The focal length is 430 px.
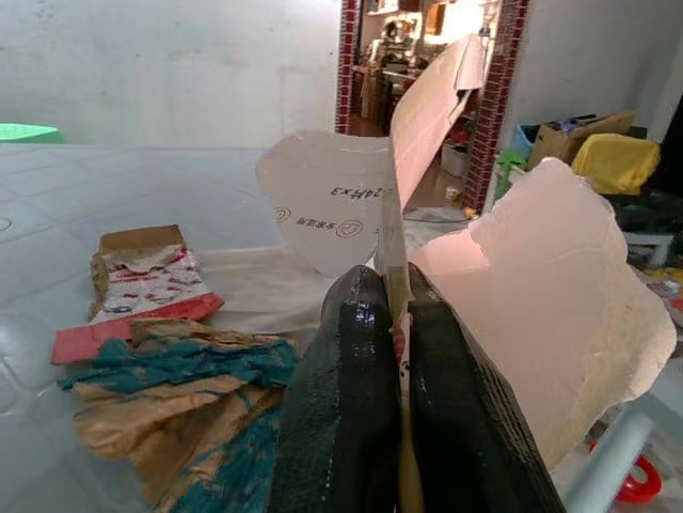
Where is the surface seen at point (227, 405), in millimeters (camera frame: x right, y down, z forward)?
(-59, 79, 223)

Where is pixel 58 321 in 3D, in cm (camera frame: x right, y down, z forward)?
(-21.1, 5.1, 32.1)

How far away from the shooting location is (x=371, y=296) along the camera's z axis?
0.076 metres

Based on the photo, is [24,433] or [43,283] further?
[43,283]

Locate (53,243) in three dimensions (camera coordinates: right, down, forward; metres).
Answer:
(-0.288, -0.009, 0.432)

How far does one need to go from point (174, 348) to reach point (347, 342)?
0.204 metres

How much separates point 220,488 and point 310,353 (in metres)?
0.159

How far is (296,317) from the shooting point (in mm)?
317

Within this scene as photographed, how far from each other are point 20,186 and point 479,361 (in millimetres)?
690

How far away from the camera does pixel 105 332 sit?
0.294 m

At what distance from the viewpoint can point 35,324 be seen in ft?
1.036

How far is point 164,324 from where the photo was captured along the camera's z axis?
26.2cm

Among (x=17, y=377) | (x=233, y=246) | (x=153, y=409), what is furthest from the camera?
(x=233, y=246)

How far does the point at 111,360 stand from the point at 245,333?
0.076 meters

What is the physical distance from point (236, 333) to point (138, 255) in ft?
0.552

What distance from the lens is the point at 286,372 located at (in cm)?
25.2

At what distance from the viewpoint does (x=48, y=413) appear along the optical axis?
24.6 cm

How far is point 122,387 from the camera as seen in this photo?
0.720 feet

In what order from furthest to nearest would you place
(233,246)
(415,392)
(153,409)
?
(233,246) > (153,409) > (415,392)

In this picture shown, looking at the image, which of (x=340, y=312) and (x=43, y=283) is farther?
(x=43, y=283)

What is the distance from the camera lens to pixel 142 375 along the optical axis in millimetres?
225

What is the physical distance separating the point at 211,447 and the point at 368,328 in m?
0.171

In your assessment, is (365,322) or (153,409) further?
(153,409)
